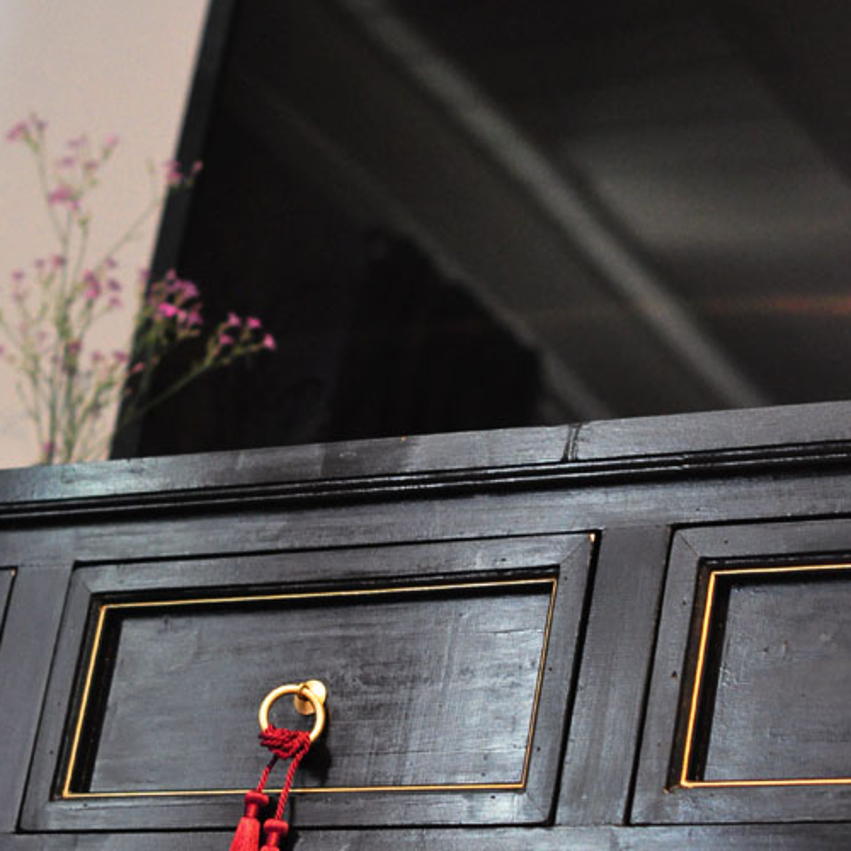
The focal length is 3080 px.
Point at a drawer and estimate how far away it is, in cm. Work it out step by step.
Position in the image: (378, 662)
Endpoints: (46, 713), (572, 657)
Size in pixels = sqrt((572 - 46)^2 + (713 - 657)^2) = 529 px
True size: about 30.5 cm
Distance = focal length * true size / size in pixels = 3080 * 30.5 / 529 = 177.6 cm
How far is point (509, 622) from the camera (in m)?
1.73
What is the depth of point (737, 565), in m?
1.68
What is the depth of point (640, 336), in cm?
231.0
